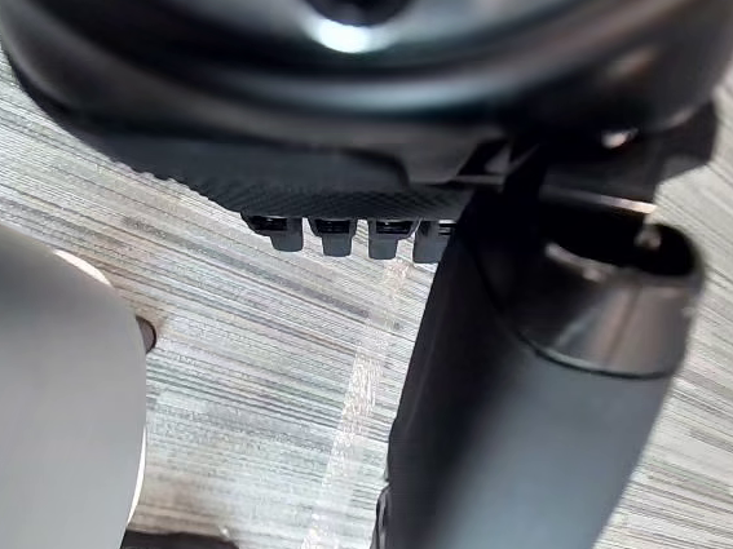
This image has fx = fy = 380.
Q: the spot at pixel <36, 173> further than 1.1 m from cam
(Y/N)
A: N
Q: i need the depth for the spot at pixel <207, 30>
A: 0.042 m
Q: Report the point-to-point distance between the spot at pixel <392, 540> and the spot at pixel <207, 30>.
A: 0.081 m
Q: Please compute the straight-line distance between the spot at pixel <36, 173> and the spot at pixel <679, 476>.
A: 1.294 m
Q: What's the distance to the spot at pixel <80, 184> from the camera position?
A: 0.495 m
